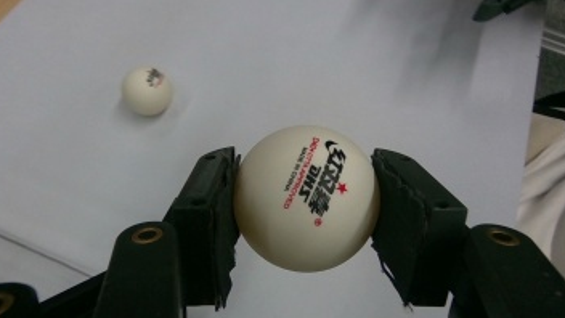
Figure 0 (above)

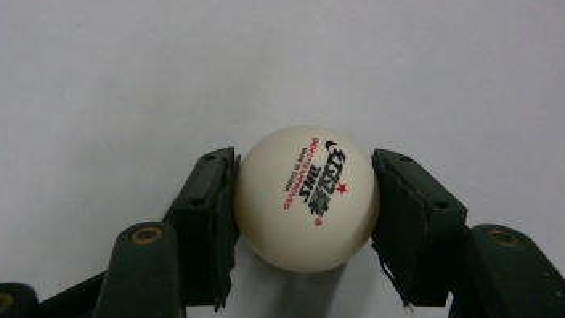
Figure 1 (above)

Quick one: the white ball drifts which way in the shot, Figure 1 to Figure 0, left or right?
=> left
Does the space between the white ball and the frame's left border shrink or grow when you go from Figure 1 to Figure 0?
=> shrink
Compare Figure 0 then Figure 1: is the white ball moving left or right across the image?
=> right
